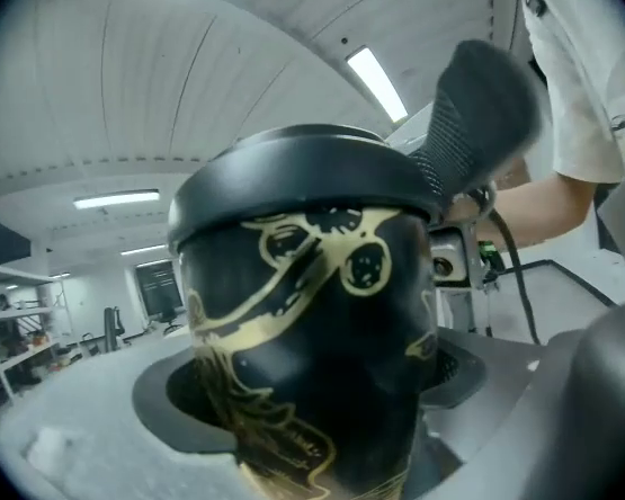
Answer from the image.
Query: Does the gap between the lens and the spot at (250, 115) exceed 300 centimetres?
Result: No
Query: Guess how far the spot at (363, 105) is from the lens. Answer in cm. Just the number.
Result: 145
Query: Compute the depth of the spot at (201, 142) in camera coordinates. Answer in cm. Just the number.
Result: 160
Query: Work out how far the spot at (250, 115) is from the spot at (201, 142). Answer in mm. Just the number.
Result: 684
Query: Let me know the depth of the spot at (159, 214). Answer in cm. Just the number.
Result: 280
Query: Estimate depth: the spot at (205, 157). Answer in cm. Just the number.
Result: 188
